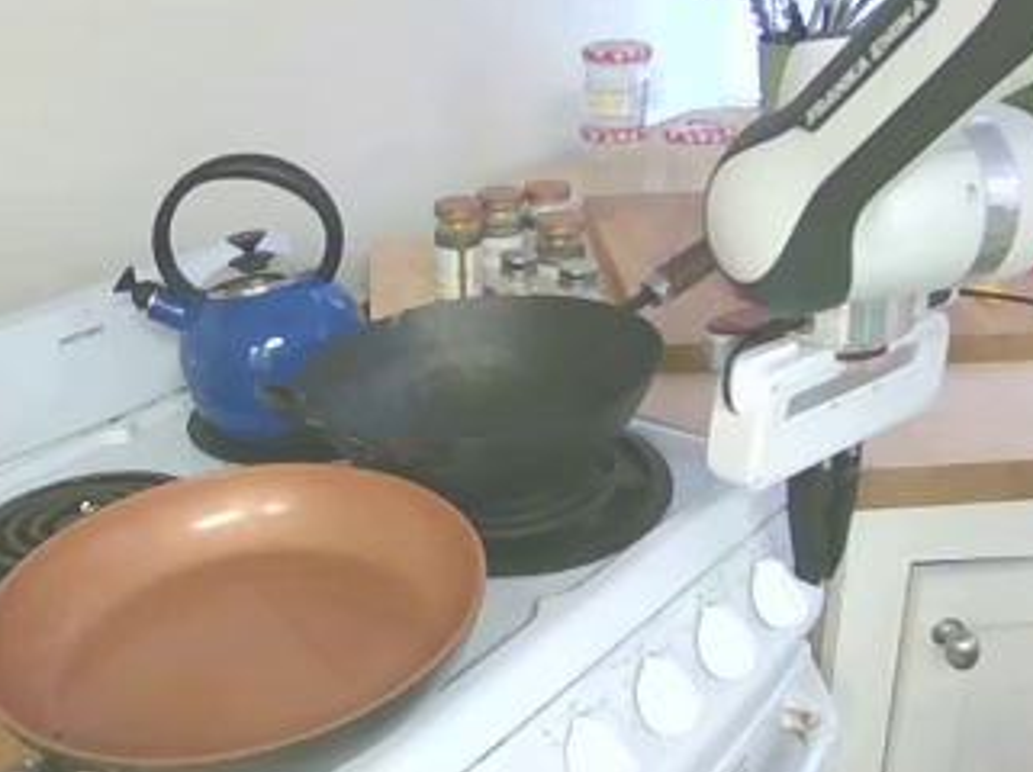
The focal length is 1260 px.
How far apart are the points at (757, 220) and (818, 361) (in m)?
0.167
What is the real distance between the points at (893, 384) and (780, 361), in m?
0.117
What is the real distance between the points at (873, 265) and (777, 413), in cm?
14.3
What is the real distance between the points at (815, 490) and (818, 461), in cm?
2.2
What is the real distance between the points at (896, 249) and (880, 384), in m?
0.204
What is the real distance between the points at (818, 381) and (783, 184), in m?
0.195
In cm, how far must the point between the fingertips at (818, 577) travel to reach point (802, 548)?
2.7
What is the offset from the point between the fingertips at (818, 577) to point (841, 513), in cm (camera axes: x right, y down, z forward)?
0.6, -4.5, -2.2
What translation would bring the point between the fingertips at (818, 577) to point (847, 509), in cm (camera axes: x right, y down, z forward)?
1.2, -4.7, -1.8
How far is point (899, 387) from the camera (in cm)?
79.6
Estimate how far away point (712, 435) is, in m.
0.739
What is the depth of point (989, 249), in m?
0.618
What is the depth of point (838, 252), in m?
0.591
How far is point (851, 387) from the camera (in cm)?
76.8
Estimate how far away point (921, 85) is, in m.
0.516
